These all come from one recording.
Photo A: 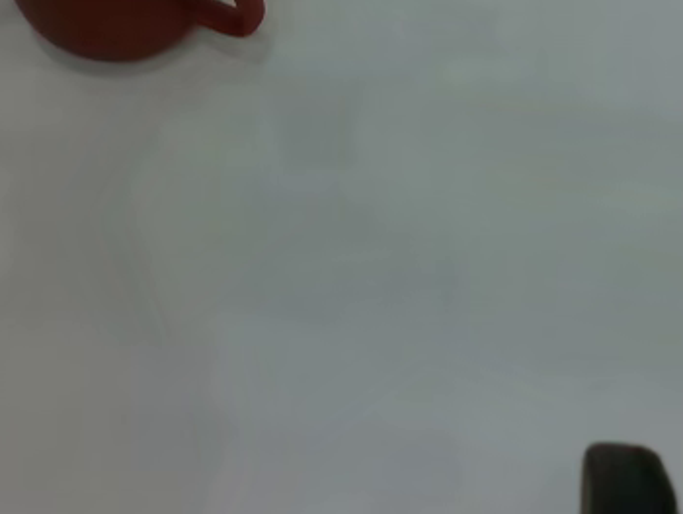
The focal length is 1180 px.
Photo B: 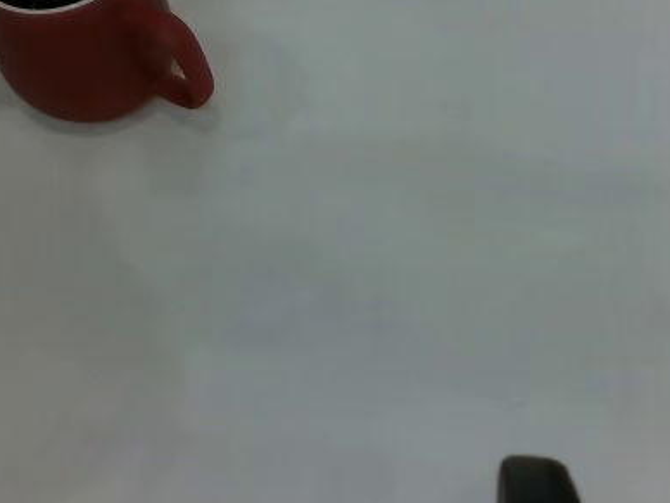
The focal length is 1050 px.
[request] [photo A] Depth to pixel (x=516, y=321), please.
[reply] 509 millimeters
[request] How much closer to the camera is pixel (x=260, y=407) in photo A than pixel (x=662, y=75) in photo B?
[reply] 95 millimeters
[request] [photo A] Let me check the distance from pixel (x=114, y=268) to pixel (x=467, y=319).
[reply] 156 millimeters
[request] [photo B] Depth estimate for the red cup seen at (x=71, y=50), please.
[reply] 522 millimeters
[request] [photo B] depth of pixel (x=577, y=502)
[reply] 476 millimeters
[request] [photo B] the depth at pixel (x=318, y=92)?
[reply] 587 millimeters
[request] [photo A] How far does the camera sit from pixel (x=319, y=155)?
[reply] 551 millimeters
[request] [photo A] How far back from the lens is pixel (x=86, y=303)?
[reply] 523 millimeters
